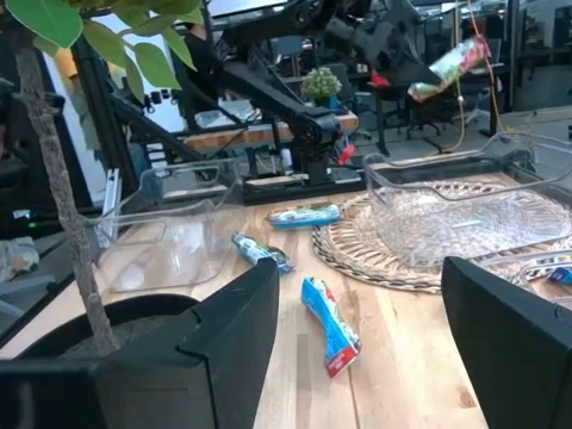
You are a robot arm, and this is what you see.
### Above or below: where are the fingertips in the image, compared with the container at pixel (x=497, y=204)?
In the image, the fingertips are below the container at pixel (x=497, y=204).

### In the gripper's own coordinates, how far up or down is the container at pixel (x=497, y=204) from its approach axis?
The TCP, moving up or down in the gripper's frame to center on the container at pixel (x=497, y=204), needs to go 10.8 cm down.

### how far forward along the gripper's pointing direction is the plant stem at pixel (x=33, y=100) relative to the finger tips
About 8.2 cm along the axis.

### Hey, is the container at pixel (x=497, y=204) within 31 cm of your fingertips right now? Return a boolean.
False

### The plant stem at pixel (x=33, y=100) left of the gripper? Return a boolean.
True

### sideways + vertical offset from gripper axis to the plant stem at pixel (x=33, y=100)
The gripper should go 14.4 cm left and 4.1 cm up.

